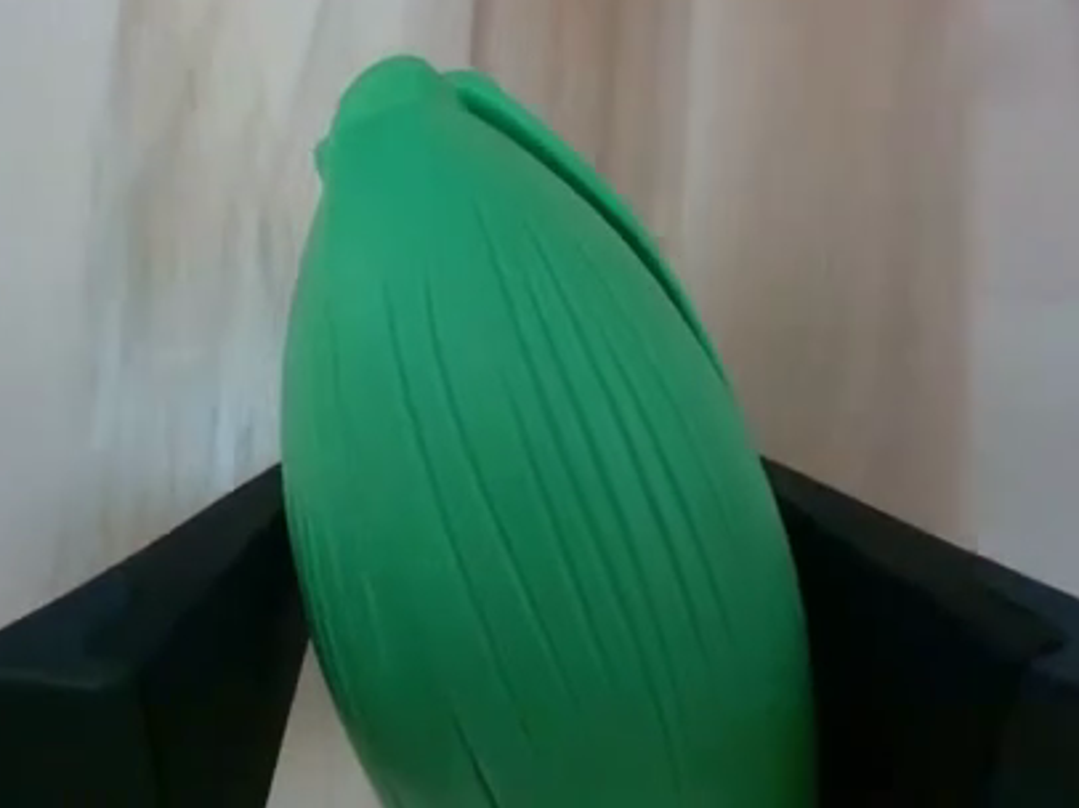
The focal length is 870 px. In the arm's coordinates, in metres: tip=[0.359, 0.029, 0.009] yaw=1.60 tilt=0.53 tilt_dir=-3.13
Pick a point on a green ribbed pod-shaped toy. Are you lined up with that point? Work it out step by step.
Green ribbed pod-shaped toy: pixel (540, 535)
Where the gripper would land: (512, 491)
Offset right in the picture ≈ -0.001 m
Offset up in the picture ≈ -0.004 m
Picture right, in the arm's axes = (cos(yaw), sin(yaw)) = (cos(1.60), sin(1.60)) = (-0.029, 1.000)
Picture up, in the arm's axes = (-sin(yaw), cos(yaw)) = (-1.000, -0.029)
Move = offset right × picture right + offset up × picture up = -0.001 × (-0.029, 1.000) + (-0.004) × (-1.000, -0.029) = (0.004, -0.001) m
New position = tip + move = (0.359, 0.029) + (0.004, -0.001) = (0.363, 0.028) m
Distance to move = √(0.004² + (-0.001)²) = 0.004 m
Lined up (within 0.02 m)? 0.004 < 0.02, so yes
